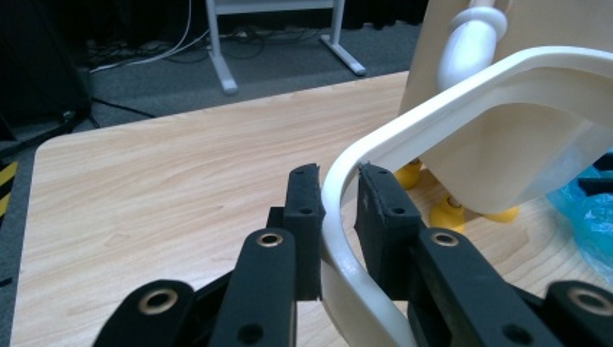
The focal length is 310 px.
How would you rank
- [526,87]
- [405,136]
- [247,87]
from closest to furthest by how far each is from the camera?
[405,136] → [526,87] → [247,87]

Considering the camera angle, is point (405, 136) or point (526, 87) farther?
point (526, 87)

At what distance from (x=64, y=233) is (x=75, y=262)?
3.7cm

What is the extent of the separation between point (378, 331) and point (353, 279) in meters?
0.013

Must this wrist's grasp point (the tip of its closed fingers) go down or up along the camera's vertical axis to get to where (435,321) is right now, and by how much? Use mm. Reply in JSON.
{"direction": "down", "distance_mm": 22}

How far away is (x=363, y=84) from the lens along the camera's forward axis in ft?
1.724

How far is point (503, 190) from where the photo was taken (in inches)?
9.80

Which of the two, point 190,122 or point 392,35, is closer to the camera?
point 190,122

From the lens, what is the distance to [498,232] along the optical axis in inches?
13.51

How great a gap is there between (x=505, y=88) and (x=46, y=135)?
153.4 centimetres

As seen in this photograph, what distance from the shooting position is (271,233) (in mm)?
73

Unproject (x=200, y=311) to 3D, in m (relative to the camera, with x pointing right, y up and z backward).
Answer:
(-0.021, -0.027, -0.062)

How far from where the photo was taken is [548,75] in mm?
167

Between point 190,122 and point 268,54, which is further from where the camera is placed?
point 268,54

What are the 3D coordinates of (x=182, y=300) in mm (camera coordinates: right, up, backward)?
(-23, -23, -57)

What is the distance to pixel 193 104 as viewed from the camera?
1466 millimetres

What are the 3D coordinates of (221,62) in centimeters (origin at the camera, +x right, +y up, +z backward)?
(-45.7, 59.7, -167.4)

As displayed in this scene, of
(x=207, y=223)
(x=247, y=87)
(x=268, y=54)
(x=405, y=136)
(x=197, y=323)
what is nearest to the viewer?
(x=197, y=323)

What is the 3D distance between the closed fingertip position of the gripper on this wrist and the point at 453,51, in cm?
11.0

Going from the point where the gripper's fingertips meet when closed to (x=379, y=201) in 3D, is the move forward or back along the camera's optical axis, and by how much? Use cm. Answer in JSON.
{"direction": "back", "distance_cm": 3.1}

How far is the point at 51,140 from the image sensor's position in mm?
376

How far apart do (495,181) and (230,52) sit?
1.849 m

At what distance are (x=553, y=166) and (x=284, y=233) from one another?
245 mm

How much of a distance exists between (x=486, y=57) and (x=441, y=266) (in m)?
0.146

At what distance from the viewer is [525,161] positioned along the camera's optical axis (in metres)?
0.226

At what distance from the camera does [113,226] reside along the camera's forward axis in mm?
307

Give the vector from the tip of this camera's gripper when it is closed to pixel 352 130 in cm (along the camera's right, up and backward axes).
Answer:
(5.3, 6.9, -32.7)
